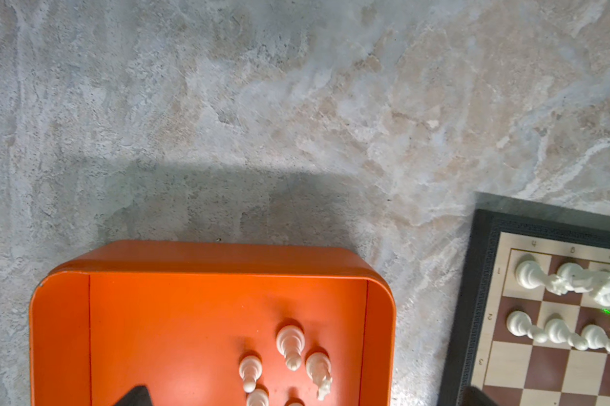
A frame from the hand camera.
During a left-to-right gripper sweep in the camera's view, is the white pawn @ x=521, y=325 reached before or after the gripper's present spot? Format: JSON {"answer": "after"}
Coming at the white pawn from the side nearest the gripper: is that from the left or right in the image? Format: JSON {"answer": "left"}
